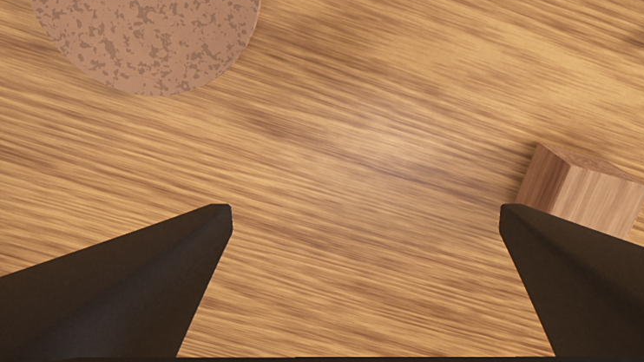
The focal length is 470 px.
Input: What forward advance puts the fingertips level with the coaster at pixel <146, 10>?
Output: The approach-axis offset between the TCP and the coaster is 7.8 centimeters.
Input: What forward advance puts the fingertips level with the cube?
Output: The approach-axis offset between the TCP and the cube is 5.1 centimeters.
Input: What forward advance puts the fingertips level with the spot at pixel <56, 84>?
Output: The approach-axis offset between the TCP and the spot at pixel <56, 84> is 8.2 centimeters.
